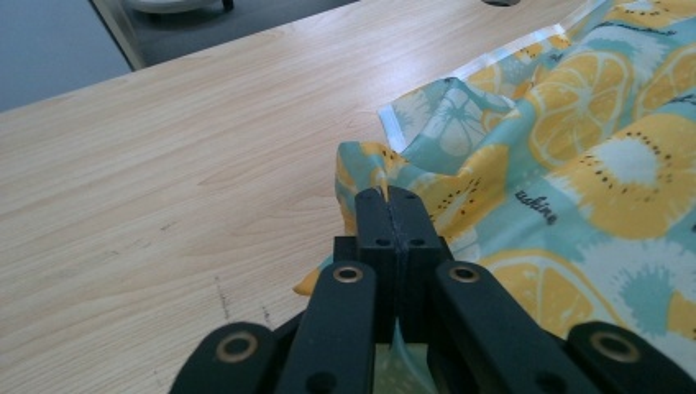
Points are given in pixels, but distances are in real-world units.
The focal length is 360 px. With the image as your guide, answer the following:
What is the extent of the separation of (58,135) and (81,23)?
993mm

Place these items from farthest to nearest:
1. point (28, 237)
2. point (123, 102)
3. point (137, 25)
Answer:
point (137, 25), point (123, 102), point (28, 237)

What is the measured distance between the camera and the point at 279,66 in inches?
13.96

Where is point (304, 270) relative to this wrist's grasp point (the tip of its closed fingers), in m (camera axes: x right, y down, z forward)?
(-0.037, 0.038, 0.109)

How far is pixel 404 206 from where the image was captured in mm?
100

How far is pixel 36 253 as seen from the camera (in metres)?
0.238

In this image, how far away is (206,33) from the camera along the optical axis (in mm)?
1490

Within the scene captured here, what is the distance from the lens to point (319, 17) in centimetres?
40.8

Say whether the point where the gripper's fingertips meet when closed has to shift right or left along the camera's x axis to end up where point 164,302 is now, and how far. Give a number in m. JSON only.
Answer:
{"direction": "left", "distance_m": 0.120}

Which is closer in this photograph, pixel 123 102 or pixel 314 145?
pixel 314 145

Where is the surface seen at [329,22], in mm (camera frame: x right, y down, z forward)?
(-22, -198, 401)

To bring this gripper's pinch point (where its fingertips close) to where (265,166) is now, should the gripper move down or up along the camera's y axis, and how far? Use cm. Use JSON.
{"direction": "up", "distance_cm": 3.1}

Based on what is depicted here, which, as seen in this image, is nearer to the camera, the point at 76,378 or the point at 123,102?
the point at 76,378

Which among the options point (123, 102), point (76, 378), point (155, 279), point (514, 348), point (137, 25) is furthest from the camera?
point (137, 25)

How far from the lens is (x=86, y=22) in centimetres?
103.0

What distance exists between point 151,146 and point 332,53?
0.635 feet

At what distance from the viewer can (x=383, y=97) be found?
318 millimetres

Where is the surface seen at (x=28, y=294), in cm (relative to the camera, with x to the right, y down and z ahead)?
(-19.9, 6.1, 22.0)

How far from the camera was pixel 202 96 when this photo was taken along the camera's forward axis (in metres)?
0.332

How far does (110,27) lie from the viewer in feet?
3.539

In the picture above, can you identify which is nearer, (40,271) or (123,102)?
(40,271)

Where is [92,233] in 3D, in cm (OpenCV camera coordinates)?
(-17.7, 2.5, 24.5)

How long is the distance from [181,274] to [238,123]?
0.457 ft

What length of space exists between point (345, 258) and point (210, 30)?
169.4 centimetres

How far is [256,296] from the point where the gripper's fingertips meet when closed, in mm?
130

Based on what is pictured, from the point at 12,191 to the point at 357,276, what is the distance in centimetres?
32.8

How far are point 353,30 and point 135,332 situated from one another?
0.344 m
